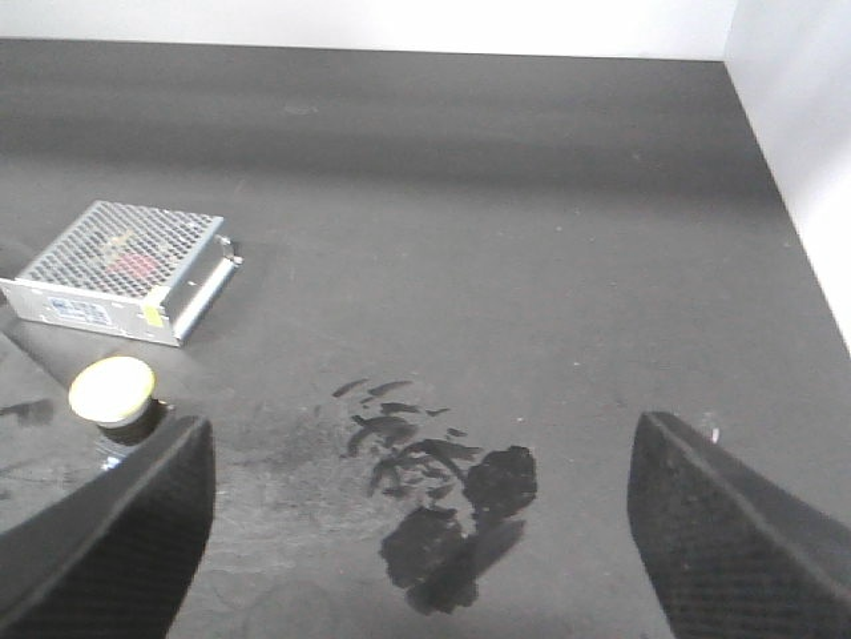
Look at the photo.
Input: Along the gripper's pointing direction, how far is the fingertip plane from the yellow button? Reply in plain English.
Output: 0.191 metres from the fingertips.
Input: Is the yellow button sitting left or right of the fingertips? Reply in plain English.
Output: Looks like left.
